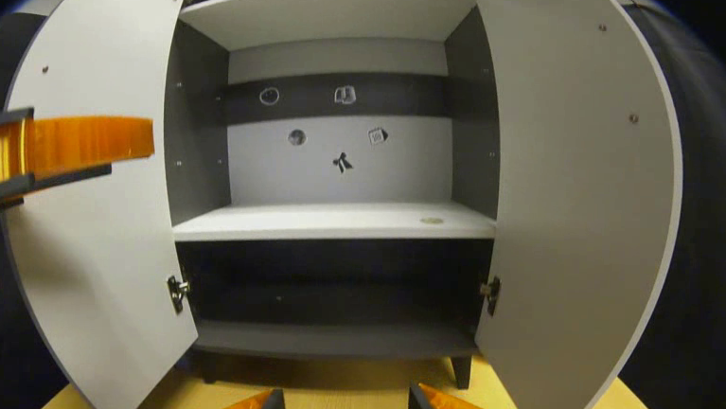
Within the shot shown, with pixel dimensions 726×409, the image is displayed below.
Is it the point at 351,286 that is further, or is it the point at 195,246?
the point at 351,286

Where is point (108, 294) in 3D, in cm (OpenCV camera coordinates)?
(-27.6, 9.5, 22.5)

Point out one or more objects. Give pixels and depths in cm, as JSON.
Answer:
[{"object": "pale wooden floor", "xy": [327, 398], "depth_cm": 41.1}, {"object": "tall white two-door shoe cabinet", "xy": [337, 222], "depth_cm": 42.9}]

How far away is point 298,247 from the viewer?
25.38 inches

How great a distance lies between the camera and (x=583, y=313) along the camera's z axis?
201 mm

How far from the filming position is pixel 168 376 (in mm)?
410

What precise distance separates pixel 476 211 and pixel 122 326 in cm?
57.6

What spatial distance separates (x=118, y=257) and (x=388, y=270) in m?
0.540

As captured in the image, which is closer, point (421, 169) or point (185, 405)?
point (185, 405)

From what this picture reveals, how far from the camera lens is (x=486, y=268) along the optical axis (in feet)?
1.378

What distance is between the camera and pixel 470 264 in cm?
48.9

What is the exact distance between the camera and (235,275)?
0.634 m

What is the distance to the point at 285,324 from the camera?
458 millimetres

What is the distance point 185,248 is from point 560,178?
0.524m

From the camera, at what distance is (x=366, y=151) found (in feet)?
2.098

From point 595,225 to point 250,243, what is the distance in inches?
25.01

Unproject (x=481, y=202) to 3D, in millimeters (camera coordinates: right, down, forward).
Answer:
(207, -11, 500)

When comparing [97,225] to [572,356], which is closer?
[572,356]
